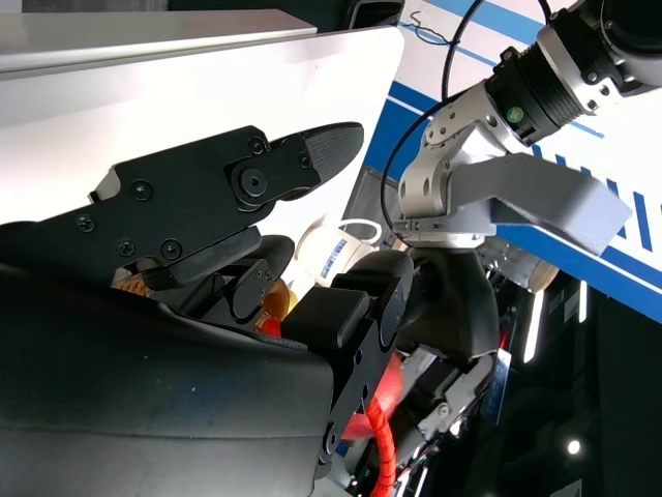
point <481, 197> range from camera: 26.2 centimetres
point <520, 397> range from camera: 355.7 centimetres
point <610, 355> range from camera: 296.1 centimetres
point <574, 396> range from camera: 300.7 centimetres
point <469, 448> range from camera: 371.6 centimetres
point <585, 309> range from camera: 358.8 centimetres
